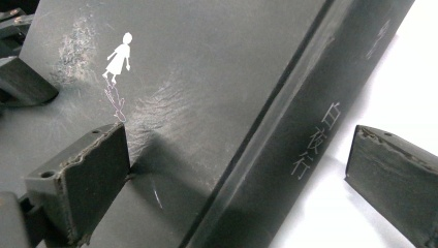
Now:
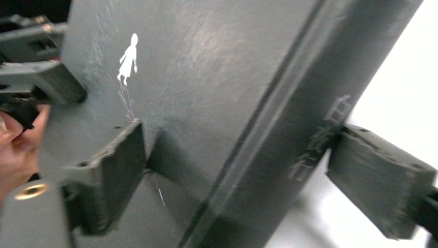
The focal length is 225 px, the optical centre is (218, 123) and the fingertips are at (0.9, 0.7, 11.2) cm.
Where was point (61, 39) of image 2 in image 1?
[27, 33]
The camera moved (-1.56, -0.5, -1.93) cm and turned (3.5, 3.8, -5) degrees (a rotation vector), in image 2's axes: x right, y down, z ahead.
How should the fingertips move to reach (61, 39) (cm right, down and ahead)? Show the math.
Match in image 1: (27, 33)
Lens distortion: small
Without the rotation = (27, 33) rotated by (-3.5, -3.8, 5) degrees = (14, 26)
Disparity in x = 14 − 61 = -47 px
Pixels from centre = 14 − 218 = -204 px
Depth = (focal length × move right − pixels from centre × move ahead) ÷ disparity = (225 × (-1.56) − (-204) × (-1.93)) ÷ (-47) = (-351 − 393.72) ÷ (-47) = -744.72 ÷ (-47) = 15.8 cm
Right of the camera = (x − centre x) × depth ÷ focal length = (61 − 218) × 15.8 ÷ 225 = -11.0 cm
Down from the camera = (y − centre y) × depth ÷ focal length = (39 − 123) × 15.8 ÷ 225 = -5.9 cm
From the fingertips = (right, down, depth) − fingertips = (-11.0, -5.9, 15.8) − (0.9, 0.7, 11.2) = (-11.9, -6.6, 4.6) cm
Would the fingertips close on that exact spot? no
